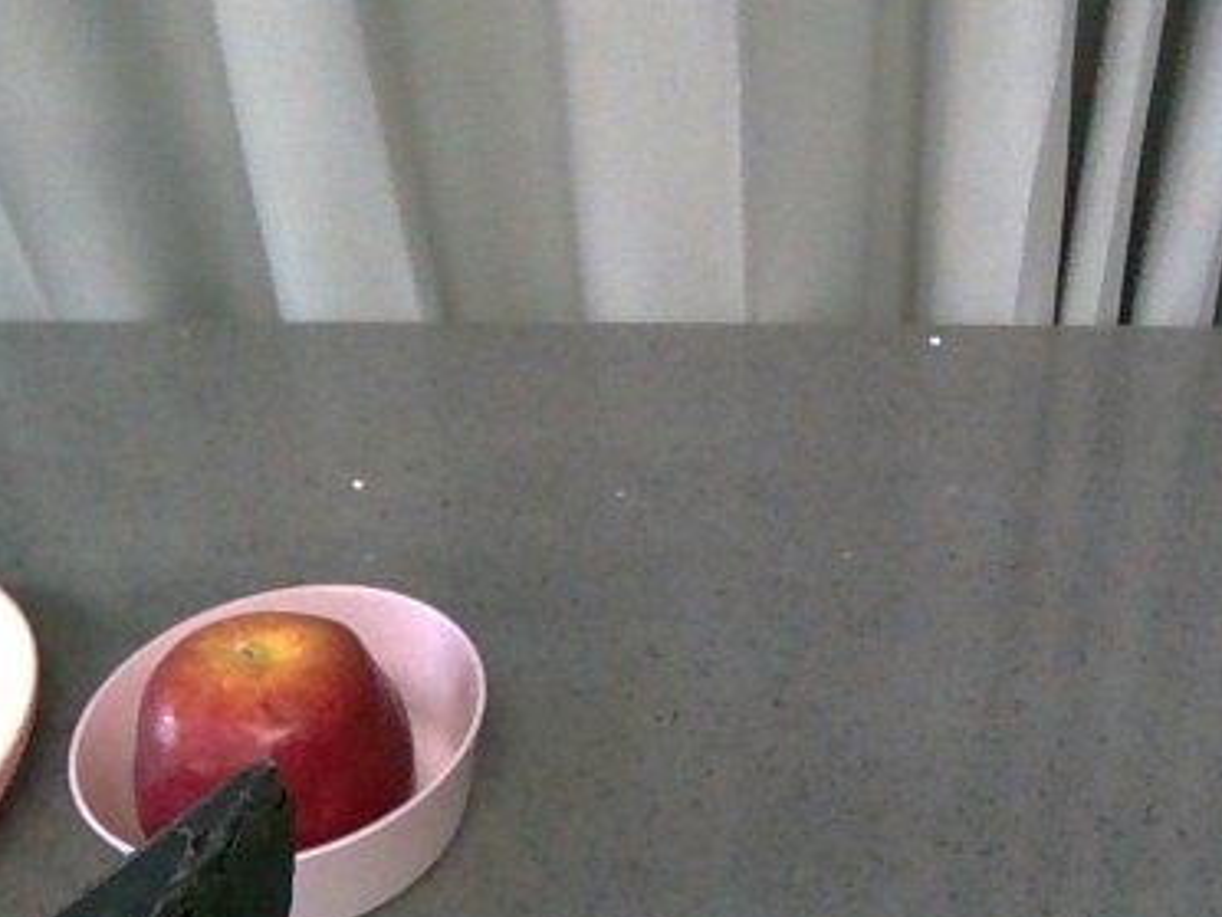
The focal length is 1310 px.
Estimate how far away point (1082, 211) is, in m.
0.67
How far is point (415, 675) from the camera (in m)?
0.44
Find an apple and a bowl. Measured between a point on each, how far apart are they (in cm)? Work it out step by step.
Apple: pixel (277, 688), depth ≈ 35.9 cm
Bowl: pixel (366, 869), depth ≈ 36.5 cm
Gap in the image plane ≈ 5.6 cm
Depth gap = 36.5 − 35.9 = 0.6 cm
Distance = √(gap in the image plane² + depth gap²) = √(5.6² + 0.6²) = 5.6 cm
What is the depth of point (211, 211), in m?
0.73
